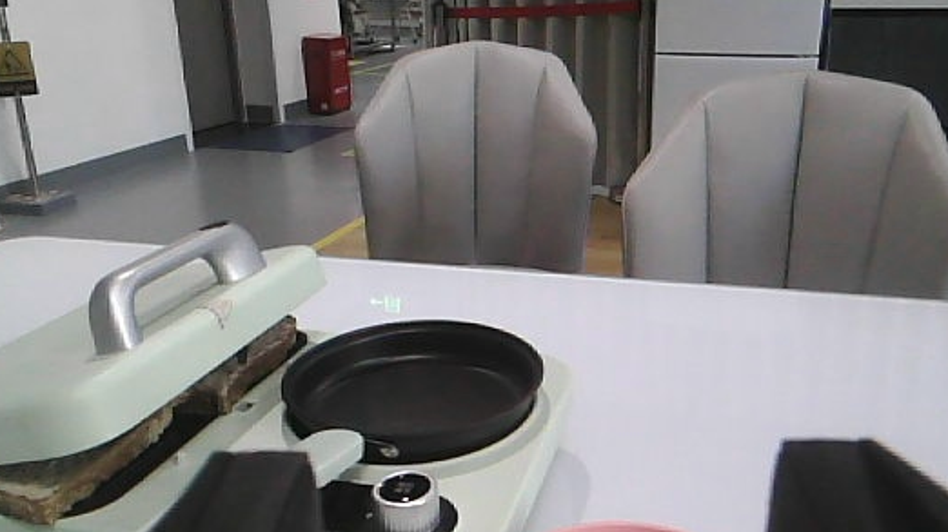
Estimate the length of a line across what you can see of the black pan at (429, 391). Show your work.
Physical span ≈ 15.4 cm
Opposite edges: (282, 392), (534, 392)
Span in the image = 534 - 282 = 252 px
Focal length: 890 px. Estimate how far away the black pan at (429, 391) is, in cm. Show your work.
Distance from the camera = focal length · physical span / span in the image = 890 · 15.4 / 252 = 54.4 cm
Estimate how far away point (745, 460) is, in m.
0.609
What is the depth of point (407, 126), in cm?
184.4
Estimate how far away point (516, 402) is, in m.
0.527
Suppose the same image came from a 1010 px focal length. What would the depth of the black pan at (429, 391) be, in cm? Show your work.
Distance from the camera = focal length · physical span / span in the image = 1010 · 15.4 / 252 = 61.7 cm
